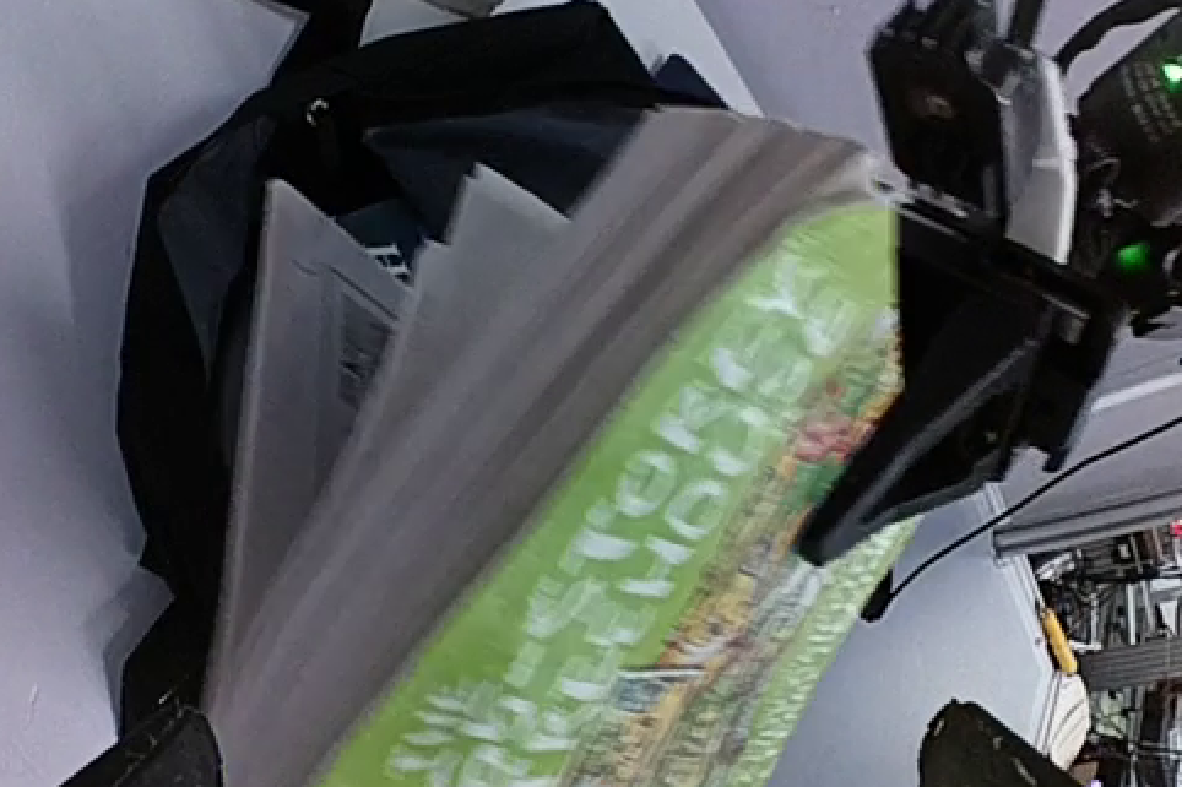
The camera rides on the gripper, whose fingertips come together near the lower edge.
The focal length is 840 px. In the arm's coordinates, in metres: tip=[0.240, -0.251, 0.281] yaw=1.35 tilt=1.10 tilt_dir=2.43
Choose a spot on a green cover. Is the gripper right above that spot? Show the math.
Green cover: pixel (651, 570)
Spot straight below the gripper: (439, 744)
Error right in the image ≈ 0.029 m
Error up in the image ≈ 0.029 m
Image right, in the arm's axes = (cos(yaw), sin(yaw)) = (cos(1.35), sin(1.35)) = (0.219, 0.976)
Image up, in the arm's axes = (-sin(yaw), cos(yaw)) = (-0.976, 0.219)
Move = error right × image right + error up × image up = 0.029 × (0.219, 0.976) + 0.029 × (-0.976, 0.219) = (-0.022, 0.035) m
Goal = tip + move = (0.240, -0.251) + (-0.022, 0.035) = (0.218, -0.216) m
Length of the move = √((-0.022)² + 0.035²) = 0.041 m
Lined up (within 0.02 m)? 0.041 ≥ 0.02, so no
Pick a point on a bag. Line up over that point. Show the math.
Bag: pixel (209, 226)
Spot straight below the gripper: (439, 744)
Error right in the image ≈ -0.004 m
Error up in the image ≈ 0.186 m
Image right, in the arm's axes = (cos(yaw), sin(yaw)) = (cos(1.35), sin(1.35)) = (0.219, 0.976)
Image up, in the arm's axes = (-sin(yaw), cos(yaw)) = (-0.976, 0.219)
Move = error right × image right + error up × image up = -0.004 × (0.219, 0.976) + 0.186 × (-0.976, 0.219) = (-0.182, 0.037) m
Goal = tip + move = (0.240, -0.251) + (-0.182, 0.037) = (0.058, -0.214) m
Length of the move = √((-0.182)² + 0.037²) = 0.186 m
Lined up to begin with (within 0.02 m)? 0.186 ≥ 0.02, so no
